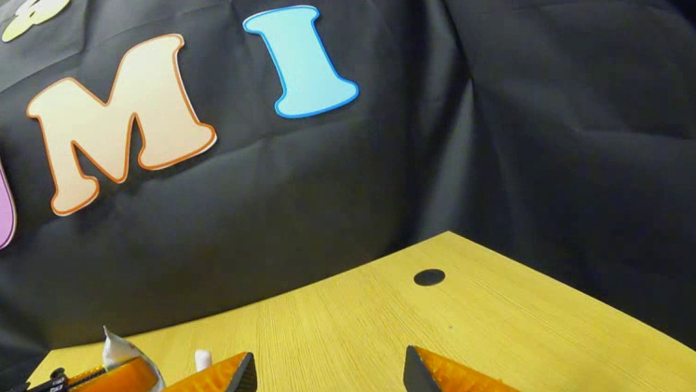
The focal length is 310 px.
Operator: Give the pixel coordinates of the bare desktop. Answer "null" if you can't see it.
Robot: column 473, row 315
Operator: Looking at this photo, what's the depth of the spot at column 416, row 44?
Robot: The image puts the spot at column 416, row 44 at a depth of 0.597m.
